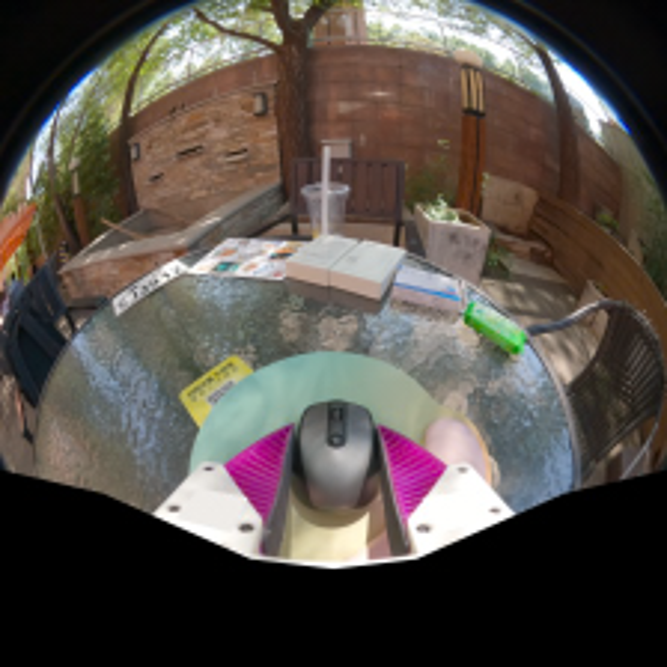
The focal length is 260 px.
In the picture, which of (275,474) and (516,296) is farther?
(516,296)

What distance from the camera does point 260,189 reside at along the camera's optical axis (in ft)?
8.066

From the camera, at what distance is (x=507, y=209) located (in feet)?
8.098

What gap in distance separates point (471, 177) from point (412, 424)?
2073 millimetres

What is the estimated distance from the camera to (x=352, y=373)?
0.255 metres

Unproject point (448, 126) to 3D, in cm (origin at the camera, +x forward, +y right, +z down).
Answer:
(210.2, 136.2, -245.7)

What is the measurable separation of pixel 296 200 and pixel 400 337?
98.6cm

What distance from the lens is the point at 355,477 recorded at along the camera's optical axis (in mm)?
121

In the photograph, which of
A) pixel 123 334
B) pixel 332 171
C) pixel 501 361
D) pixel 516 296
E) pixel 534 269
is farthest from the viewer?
pixel 534 269

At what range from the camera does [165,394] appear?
23.7 centimetres

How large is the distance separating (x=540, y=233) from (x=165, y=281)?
11.946 feet

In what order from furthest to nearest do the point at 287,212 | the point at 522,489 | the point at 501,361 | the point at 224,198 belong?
1. the point at 224,198
2. the point at 287,212
3. the point at 501,361
4. the point at 522,489

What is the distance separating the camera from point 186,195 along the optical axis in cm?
285.5

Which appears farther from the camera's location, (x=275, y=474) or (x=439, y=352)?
(x=439, y=352)

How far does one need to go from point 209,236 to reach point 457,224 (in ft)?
5.290

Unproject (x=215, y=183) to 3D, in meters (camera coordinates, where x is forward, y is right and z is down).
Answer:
(2.750, -1.551, -1.966)

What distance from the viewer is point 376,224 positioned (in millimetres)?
2165

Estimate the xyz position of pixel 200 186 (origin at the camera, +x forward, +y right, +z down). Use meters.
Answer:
(2.770, -1.800, -1.985)

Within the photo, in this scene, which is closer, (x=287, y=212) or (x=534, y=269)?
(x=287, y=212)

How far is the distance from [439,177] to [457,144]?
54.4 cm

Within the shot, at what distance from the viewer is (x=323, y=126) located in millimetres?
2370

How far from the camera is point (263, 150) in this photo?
244.7cm

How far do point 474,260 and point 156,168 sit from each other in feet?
13.655
